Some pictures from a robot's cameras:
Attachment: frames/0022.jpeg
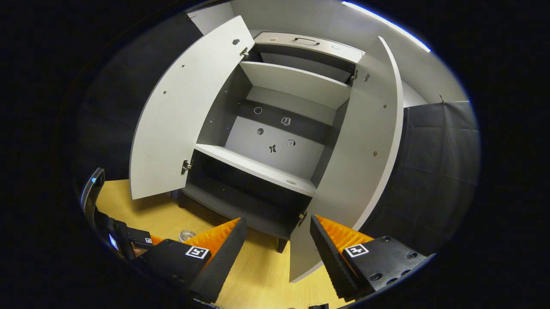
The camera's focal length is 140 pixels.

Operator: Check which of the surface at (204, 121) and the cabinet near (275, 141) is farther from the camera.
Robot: cabinet near (275, 141)
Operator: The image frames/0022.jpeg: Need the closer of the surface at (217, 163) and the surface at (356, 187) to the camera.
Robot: surface at (356, 187)
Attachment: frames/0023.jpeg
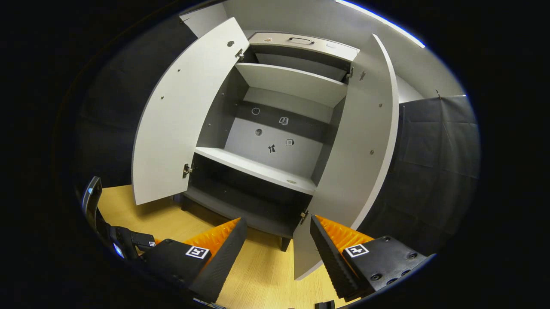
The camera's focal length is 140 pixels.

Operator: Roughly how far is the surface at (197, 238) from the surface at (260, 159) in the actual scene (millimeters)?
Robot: 605
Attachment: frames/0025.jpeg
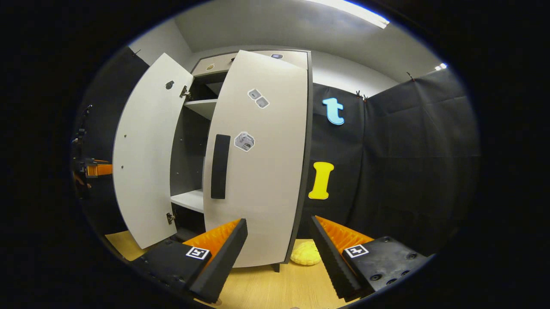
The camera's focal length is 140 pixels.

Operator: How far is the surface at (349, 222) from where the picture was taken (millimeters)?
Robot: 891
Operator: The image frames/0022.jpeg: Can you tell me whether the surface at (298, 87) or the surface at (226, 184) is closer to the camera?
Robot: surface at (298, 87)
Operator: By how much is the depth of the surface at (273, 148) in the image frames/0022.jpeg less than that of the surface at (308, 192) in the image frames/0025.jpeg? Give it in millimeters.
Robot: 267
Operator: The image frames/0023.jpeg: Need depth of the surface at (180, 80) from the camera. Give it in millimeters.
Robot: 249
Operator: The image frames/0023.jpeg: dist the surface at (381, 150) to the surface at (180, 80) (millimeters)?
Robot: 485
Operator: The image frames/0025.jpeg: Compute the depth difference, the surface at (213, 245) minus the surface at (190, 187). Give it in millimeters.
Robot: -489
